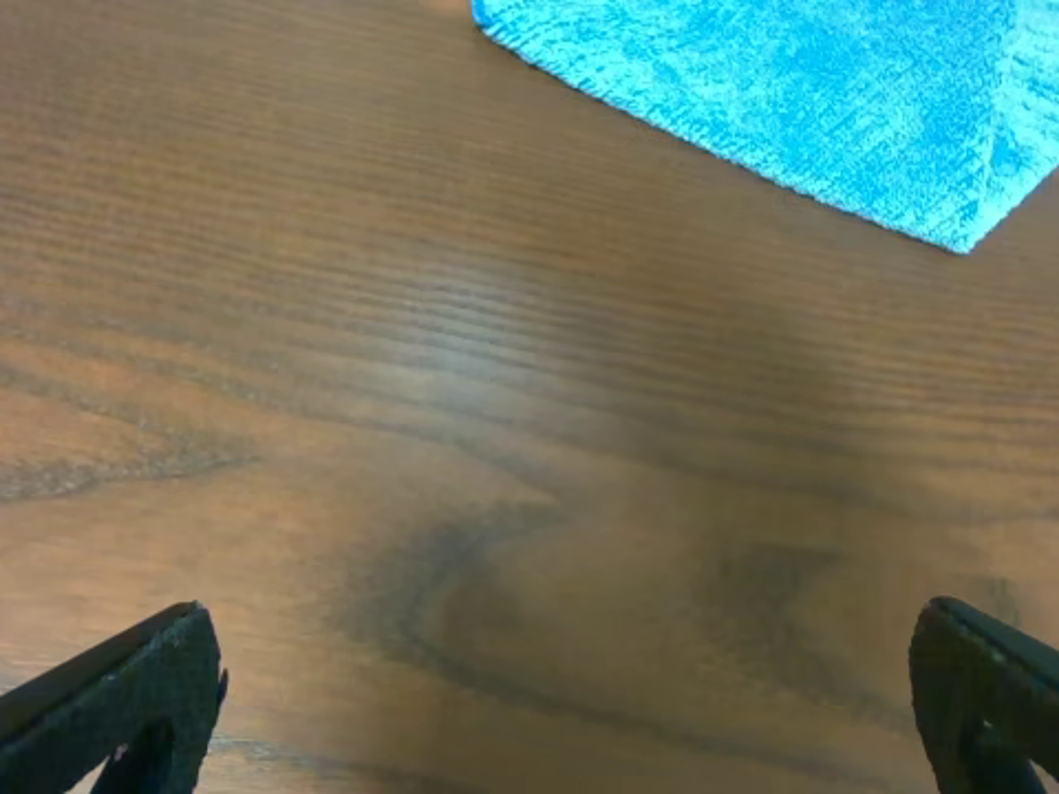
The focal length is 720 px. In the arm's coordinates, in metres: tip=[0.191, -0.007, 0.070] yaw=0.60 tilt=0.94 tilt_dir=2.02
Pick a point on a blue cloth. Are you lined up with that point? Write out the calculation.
Blue cloth: at (905, 106)
Spot straight below the gripper: (484, 708)
Error right in the image ≈ 0.148 m
Error up in the image ≈ 0.211 m
Image right, in the arm's axes = (cos(yaw), sin(yaw)) = (cos(0.60), sin(0.60)) = (0.825, 0.565)
Image up, in the arm's axes = (-sin(yaw), cos(yaw)) = (-0.565, 0.825)
Move = error right * image right + error up * image up = 0.148 * (0.825, 0.565) + 0.211 * (-0.565, 0.825) = (0.003, 0.258) m
Goal = tip + move = (0.191, -0.007) + (0.003, 0.258) = (0.194, 0.251) m
Length of the move = sqrt(0.003^2 + 0.258^2) = 0.258 m
Lined up (within 0.02 m)? 0.258 >= 0.02, so no
